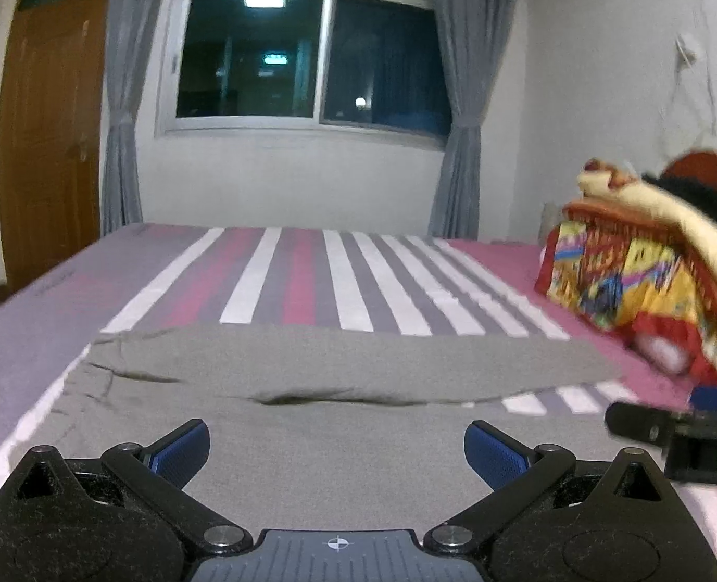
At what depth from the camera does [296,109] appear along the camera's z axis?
1902 millimetres

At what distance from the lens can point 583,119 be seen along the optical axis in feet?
5.049

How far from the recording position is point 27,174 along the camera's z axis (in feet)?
5.185

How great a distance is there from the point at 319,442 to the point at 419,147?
6.471ft

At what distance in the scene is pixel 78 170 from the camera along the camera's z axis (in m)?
1.663

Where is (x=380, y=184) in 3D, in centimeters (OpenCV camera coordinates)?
(11.9, -57.4, 205.7)

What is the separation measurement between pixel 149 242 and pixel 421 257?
77.1 cm

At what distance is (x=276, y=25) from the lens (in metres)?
1.734

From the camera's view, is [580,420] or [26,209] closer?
[580,420]

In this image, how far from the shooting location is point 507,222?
2197 mm

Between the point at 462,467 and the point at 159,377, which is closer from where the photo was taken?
the point at 462,467

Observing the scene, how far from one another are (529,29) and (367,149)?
1.343 meters

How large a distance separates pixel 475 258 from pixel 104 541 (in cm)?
112.4

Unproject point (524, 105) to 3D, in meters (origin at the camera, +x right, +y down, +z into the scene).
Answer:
(0.988, -1.128, 2.008)

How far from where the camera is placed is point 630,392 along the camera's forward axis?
0.456 meters

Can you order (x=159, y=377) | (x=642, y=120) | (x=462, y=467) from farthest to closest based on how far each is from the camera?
(x=642, y=120) → (x=159, y=377) → (x=462, y=467)

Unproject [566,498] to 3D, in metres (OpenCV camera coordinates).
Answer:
(0.051, 0.048, 0.074)

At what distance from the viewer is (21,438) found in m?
0.265

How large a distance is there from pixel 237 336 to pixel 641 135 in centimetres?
163.0

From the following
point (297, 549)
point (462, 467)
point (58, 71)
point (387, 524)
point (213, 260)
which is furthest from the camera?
point (58, 71)

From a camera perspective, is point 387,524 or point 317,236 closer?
point 387,524

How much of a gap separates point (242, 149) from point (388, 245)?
1.184 m

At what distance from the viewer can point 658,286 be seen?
2.000ft
